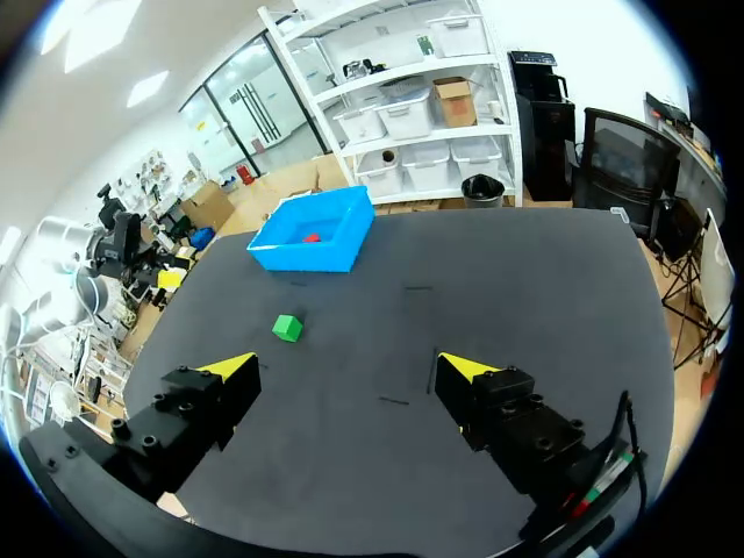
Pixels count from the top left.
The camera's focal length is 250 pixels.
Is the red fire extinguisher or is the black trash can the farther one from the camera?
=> The red fire extinguisher.
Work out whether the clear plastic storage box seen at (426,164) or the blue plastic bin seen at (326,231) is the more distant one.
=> The clear plastic storage box.
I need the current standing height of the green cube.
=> 1.1 inches.
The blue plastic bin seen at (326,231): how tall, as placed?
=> 2.7 inches.
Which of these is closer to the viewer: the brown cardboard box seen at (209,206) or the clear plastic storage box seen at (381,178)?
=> The clear plastic storage box.
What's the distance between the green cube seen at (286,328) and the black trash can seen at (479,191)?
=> 52.6 inches.
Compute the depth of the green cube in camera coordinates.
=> 13.7 inches.
